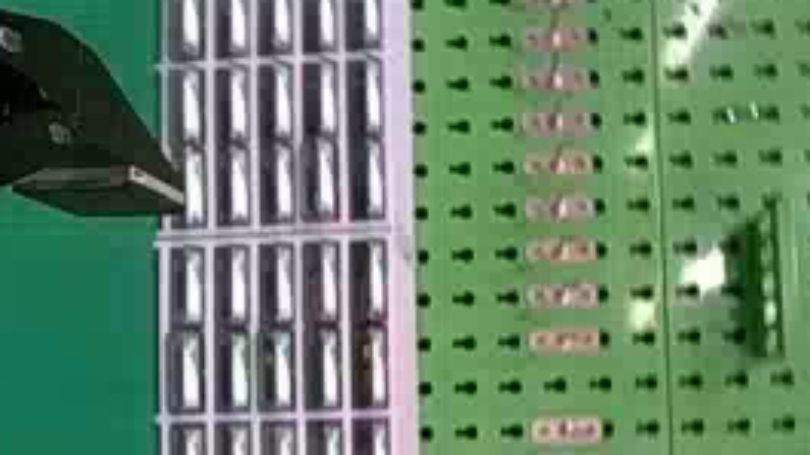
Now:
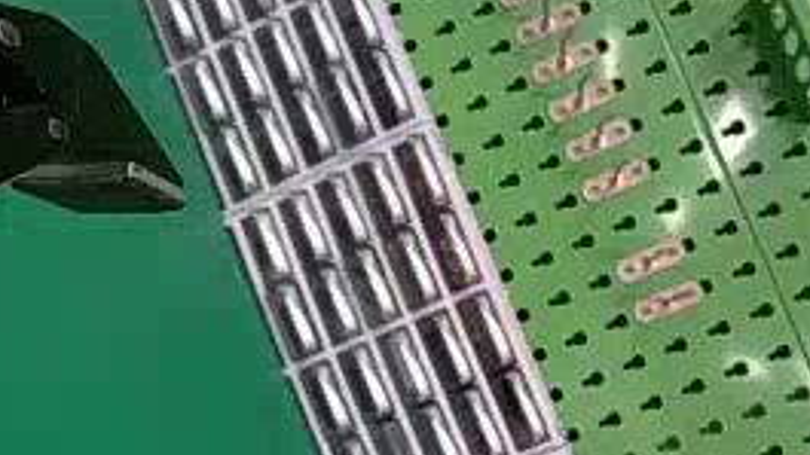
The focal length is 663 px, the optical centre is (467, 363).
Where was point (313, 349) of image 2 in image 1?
[193, 408]
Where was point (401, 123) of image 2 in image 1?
[368, 221]
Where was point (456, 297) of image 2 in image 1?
[356, 414]
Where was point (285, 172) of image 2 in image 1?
[235, 219]
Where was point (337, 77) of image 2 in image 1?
[322, 151]
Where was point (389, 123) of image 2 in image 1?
[356, 215]
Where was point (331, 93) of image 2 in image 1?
[310, 163]
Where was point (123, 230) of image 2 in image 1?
[18, 245]
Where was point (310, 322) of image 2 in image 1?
[201, 379]
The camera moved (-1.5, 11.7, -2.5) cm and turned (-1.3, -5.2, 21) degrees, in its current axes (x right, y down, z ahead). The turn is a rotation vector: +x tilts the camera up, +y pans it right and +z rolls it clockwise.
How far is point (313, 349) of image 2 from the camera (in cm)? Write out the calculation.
Match in image 1: (193, 408)
Lens distortion: small
With the camera's turn undone = (193, 408) rotated by (1.3, 5.2, -21) degrees = (291, 473)
Parallax in y = 473 - 349 = 124 px
Pixels from centre = 473 - 363 = 110 px
Depth = (focal length * move down - pixels from centre * move ahead) / parallax = (663 * 11.7 - 110 * (-2.5)) / 124 = (7757.1 - (-275)) / 124 = 8032.1 / 124 = 64.8 cm
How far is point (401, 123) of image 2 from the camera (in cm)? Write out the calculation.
Match in image 1: (368, 221)
Lens distortion: small
With the camera's turn undone = (368, 221) rotated by (1.3, 5.2, -21) degrees = (381, 241)
Parallax in y = 241 - 123 = 118 px
Pixels from centre = 241 - 363 = -122 px
Depth = (focal length * move down - pixels from centre * move ahead) / parallax = (663 * 11.7 - (-122) * (-2.5)) / 118 = (7757.1 - 305) / 118 = 7452.1 / 118 = 63.2 cm
